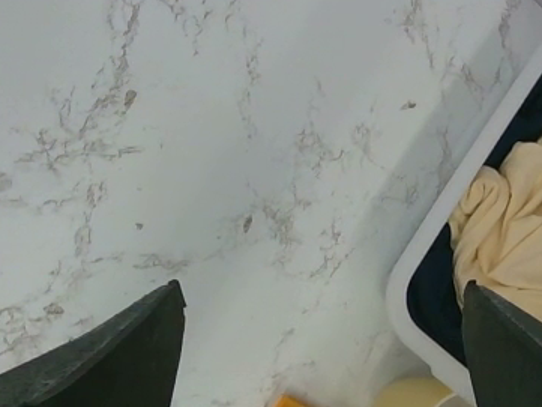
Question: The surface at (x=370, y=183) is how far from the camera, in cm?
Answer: 49.1 centimeters.

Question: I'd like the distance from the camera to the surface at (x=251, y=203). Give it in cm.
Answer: 46.6 centimeters.

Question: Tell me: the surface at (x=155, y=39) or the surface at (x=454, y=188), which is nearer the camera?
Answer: The surface at (x=454, y=188).

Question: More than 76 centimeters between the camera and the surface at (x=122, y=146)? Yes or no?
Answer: No.

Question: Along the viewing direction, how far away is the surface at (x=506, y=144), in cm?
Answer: 45.9 centimeters.

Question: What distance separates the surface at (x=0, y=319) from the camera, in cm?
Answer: 41.7 centimeters.

